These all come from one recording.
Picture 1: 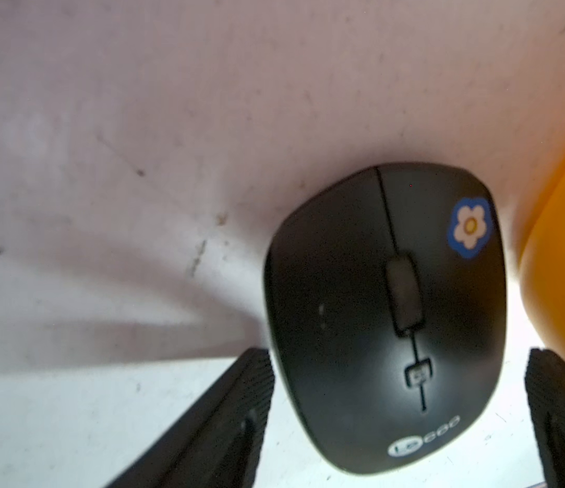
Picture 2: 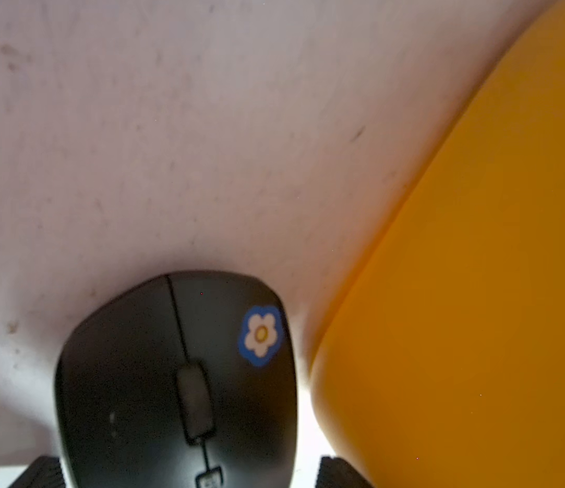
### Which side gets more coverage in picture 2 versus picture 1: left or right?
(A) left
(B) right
(B)

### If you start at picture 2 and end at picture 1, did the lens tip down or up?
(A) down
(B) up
(A)

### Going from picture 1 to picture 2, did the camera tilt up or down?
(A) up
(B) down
(A)

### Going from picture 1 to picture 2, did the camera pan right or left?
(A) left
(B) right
(B)

